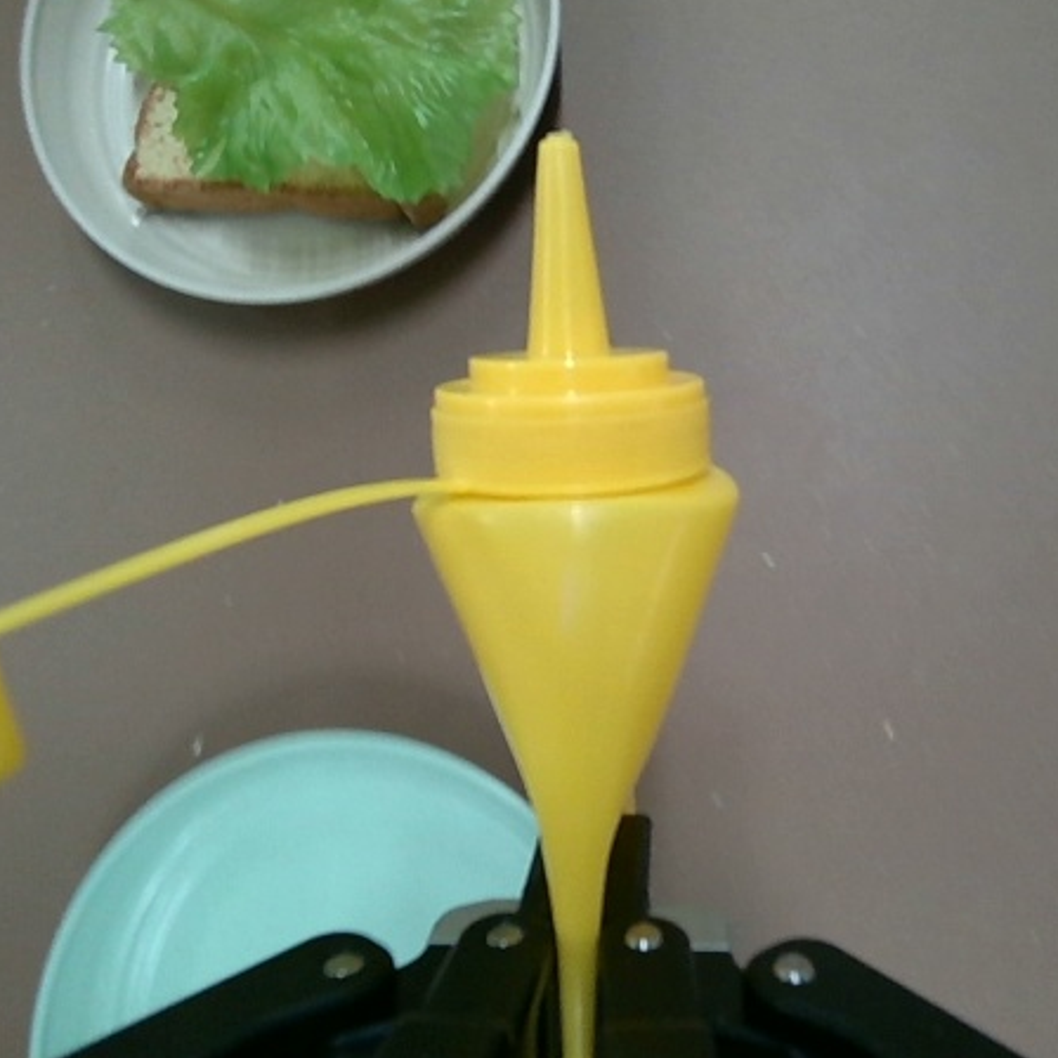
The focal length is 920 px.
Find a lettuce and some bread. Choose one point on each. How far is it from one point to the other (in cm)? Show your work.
Lettuce: pixel (369, 72), depth ≈ 30.8 cm
Bread: pixel (161, 178), depth ≈ 32.4 cm
Difference across the image ≈ 8.5 cm
Depth difference = 32.4 − 30.8 = 1.6 cm
Straight-line distance = √(difference across the image² + depth difference²) = √(8.5² + 1.6²) = 8.6 cm
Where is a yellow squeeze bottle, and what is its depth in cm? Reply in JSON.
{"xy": [579, 527], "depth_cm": 11.6}
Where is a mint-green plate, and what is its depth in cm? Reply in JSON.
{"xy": [308, 834], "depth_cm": 30.3}
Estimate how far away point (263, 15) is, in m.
0.305
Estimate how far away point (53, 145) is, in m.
0.326
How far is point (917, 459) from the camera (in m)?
0.310
